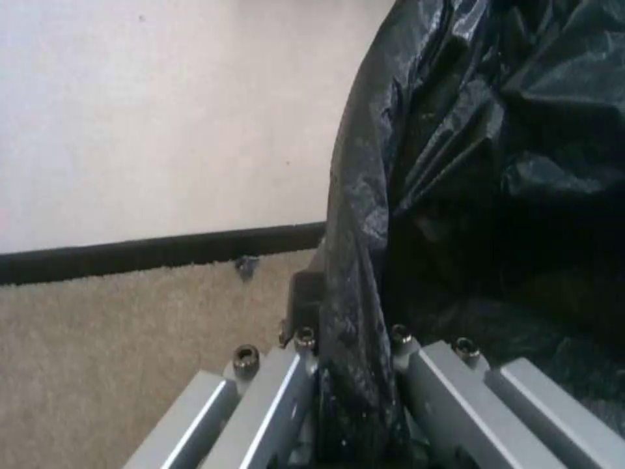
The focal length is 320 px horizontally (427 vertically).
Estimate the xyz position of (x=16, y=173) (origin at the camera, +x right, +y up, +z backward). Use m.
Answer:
(-0.381, 0.062, -0.407)

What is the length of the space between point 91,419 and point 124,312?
12.8cm

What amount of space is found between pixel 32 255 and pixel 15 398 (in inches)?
6.15

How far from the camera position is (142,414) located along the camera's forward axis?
1.492ft

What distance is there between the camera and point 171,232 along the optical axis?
548 millimetres

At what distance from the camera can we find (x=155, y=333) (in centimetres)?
51.8

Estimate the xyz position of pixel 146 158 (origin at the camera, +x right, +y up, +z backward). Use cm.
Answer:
(-23.5, 8.4, -44.9)

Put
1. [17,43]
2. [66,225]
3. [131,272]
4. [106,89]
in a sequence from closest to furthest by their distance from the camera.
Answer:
[17,43] < [106,89] < [66,225] < [131,272]

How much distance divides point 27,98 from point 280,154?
1.039ft

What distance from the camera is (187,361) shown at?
0.507 meters

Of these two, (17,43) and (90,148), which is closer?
(17,43)

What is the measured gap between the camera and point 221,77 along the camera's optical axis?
0.411 meters

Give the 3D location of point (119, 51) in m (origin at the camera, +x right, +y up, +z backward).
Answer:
(-0.218, 0.159, -0.357)

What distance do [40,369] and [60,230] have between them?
0.154m

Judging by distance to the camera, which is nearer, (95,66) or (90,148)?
(95,66)

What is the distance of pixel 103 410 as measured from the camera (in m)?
0.448

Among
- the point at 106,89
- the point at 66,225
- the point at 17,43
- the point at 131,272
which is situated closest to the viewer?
the point at 17,43

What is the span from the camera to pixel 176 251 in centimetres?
56.6

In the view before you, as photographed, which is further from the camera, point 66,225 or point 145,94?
point 66,225

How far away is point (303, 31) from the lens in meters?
0.404

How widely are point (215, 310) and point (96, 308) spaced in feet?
0.619

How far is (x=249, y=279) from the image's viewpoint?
0.607 metres

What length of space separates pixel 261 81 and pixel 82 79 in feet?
0.686
